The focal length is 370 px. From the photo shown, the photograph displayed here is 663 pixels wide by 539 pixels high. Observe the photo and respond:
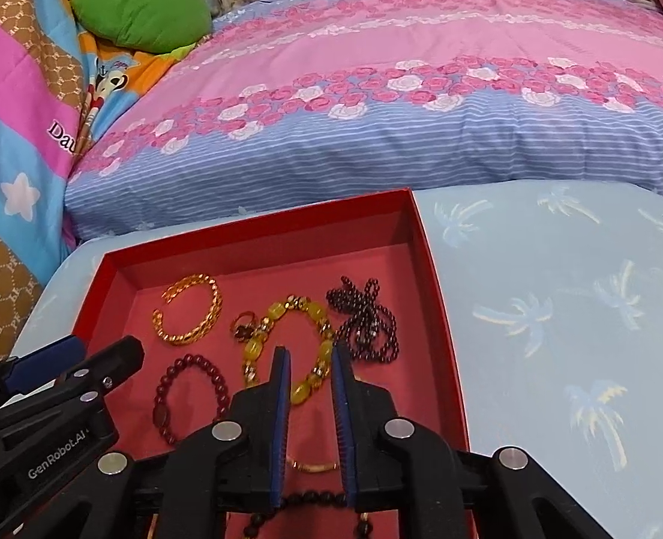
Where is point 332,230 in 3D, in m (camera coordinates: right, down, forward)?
(0.001, -0.026, 0.247)

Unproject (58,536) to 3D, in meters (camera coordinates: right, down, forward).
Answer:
(-0.049, 0.050, 0.041)

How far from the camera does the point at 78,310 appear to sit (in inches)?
11.85

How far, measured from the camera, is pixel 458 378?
0.141m

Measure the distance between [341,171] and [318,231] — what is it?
0.335 ft

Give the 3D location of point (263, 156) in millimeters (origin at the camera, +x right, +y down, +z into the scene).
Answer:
(-63, -104, 330)

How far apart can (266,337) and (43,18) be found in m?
0.682

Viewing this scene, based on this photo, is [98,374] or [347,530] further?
[347,530]

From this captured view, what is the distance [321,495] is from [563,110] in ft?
1.170

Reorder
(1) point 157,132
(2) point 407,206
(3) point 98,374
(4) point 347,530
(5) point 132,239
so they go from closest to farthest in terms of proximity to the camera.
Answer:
(3) point 98,374 < (4) point 347,530 < (2) point 407,206 < (5) point 132,239 < (1) point 157,132

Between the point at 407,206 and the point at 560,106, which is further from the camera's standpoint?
the point at 560,106

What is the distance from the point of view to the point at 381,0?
621mm

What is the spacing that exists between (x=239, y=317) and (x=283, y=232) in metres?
0.066

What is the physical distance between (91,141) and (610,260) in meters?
0.649

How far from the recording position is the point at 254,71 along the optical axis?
18.47 inches

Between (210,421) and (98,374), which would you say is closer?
(98,374)

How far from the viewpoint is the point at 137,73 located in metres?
0.572

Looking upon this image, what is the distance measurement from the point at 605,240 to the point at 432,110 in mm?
185

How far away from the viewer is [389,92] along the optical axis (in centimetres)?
34.1

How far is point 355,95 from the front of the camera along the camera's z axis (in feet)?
1.149

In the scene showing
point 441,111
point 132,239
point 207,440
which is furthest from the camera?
point 132,239

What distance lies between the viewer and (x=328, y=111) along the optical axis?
34.1 cm

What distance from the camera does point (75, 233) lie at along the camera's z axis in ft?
1.456
